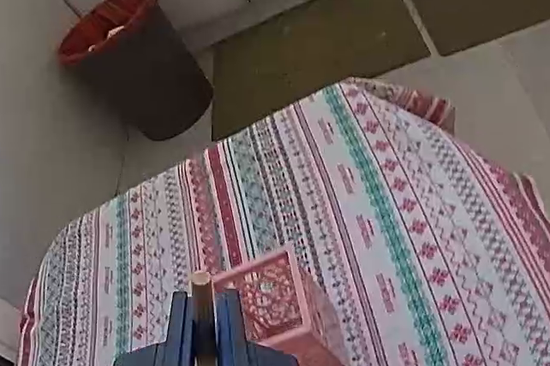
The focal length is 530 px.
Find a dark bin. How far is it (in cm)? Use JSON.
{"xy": [122, 49], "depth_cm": 105.4}
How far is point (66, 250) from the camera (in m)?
0.735
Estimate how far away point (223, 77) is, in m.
1.282
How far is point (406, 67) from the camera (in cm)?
96.7
